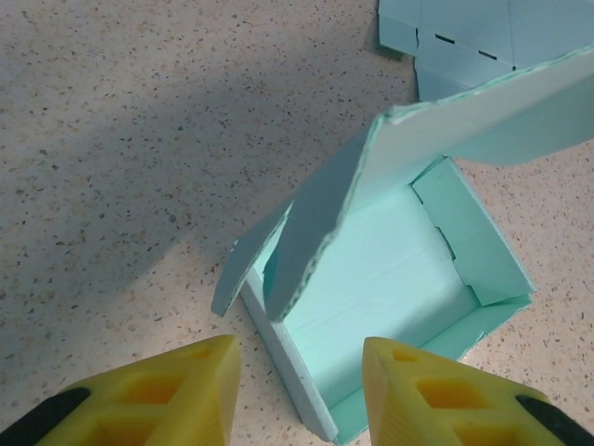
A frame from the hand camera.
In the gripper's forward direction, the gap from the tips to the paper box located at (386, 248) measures 14.4 centimetres.
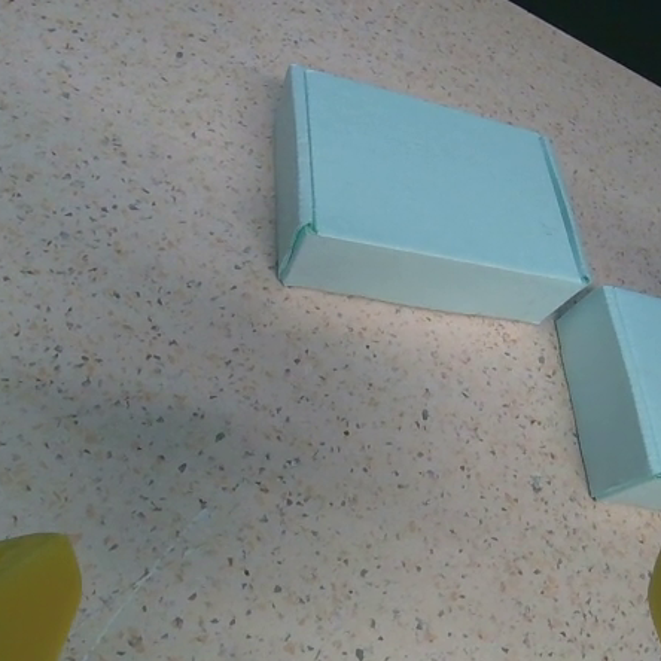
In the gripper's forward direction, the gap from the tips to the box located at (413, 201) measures 20.5 centimetres.
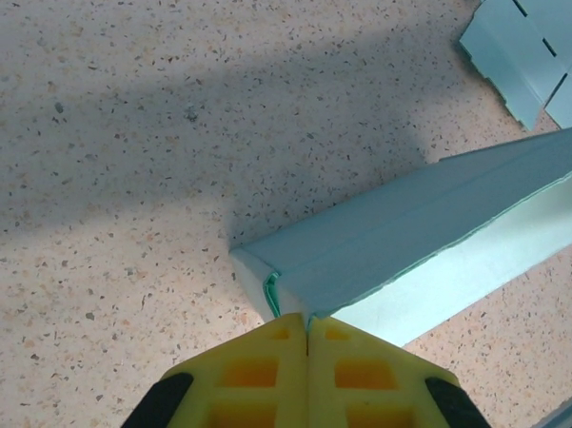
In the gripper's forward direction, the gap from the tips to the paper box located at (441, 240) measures 2.9 centimetres.
